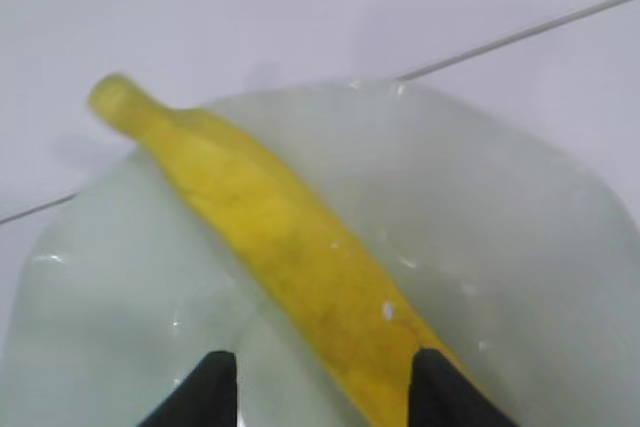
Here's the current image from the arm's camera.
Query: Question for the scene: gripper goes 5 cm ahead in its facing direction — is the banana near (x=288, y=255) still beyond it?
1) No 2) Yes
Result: 2
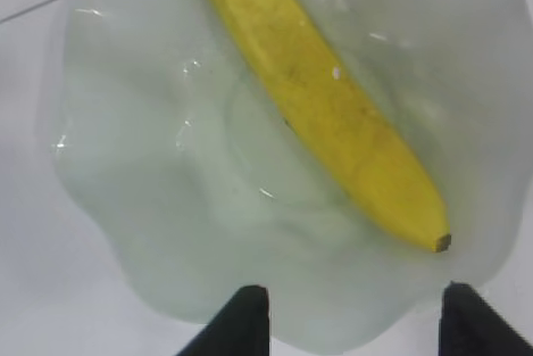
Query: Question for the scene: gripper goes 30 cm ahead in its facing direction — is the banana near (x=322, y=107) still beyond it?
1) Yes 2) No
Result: 2
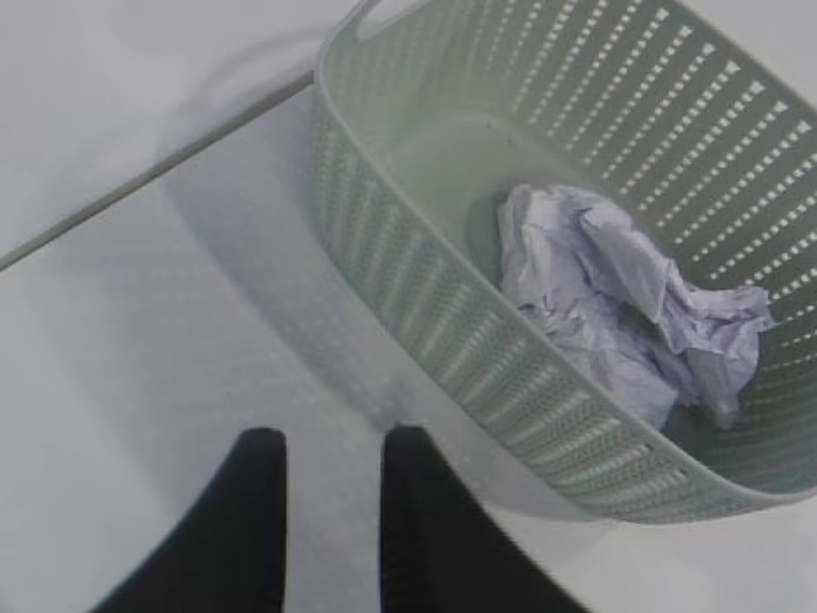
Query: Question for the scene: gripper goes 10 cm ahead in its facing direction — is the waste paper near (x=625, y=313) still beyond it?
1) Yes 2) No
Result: 1
